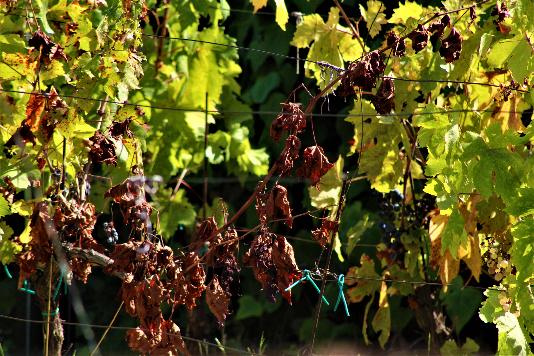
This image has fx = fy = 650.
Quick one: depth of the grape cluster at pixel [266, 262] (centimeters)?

About 115.6 centimeters

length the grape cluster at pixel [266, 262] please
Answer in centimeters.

About 13.0 centimeters

